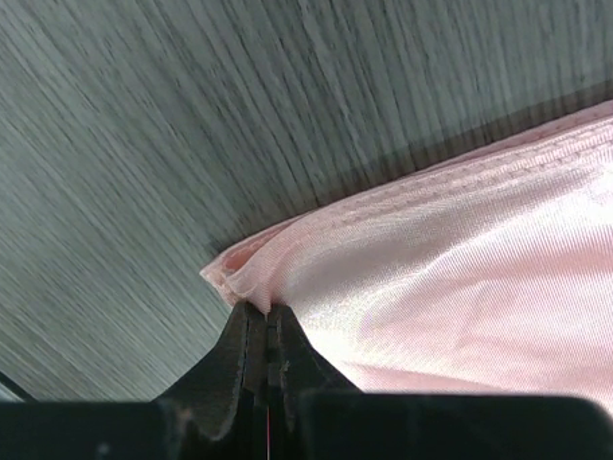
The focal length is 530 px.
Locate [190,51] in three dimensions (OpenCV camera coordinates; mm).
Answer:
(-23, -36, 105)

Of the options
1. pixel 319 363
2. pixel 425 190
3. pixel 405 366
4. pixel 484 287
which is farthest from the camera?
pixel 405 366

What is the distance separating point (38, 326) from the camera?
0.547 feet

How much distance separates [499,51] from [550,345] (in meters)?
0.099

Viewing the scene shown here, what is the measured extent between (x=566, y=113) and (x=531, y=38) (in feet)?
0.060

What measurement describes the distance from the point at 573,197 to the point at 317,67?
66 mm

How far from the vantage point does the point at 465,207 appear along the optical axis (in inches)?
4.98

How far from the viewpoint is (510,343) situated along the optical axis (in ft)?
0.533

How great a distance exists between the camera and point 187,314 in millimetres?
157

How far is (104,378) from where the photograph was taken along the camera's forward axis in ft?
0.603

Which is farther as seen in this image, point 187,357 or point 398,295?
point 187,357

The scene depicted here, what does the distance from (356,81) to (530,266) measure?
7.1cm

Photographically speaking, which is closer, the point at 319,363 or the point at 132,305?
the point at 319,363

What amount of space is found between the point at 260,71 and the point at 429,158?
1.61 inches

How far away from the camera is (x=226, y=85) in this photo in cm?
10.9

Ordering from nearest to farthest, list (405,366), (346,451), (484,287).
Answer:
(346,451)
(484,287)
(405,366)

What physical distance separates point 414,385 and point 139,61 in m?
0.131

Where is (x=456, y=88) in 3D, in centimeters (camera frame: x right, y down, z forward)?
(3.0, -2.8, 10.7)

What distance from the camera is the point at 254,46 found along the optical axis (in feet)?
0.341

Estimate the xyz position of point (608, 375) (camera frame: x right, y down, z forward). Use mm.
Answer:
(96, 47, 171)

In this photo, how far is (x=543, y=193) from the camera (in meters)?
0.123

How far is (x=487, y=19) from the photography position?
0.098 metres

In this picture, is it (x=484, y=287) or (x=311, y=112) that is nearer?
(x=311, y=112)
